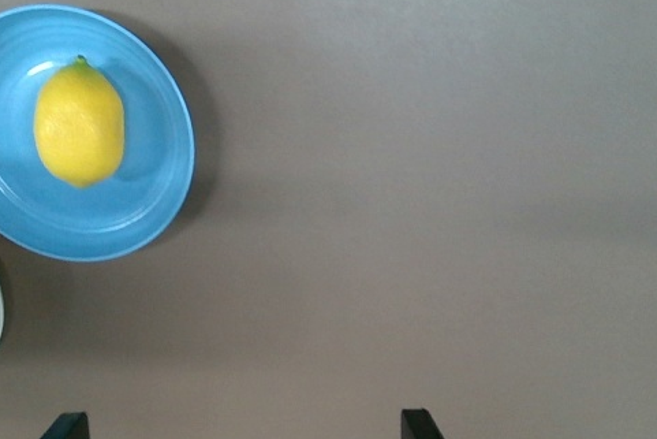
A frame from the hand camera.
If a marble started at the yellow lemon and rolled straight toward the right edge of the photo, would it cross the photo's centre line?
Yes

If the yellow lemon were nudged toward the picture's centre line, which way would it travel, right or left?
Right

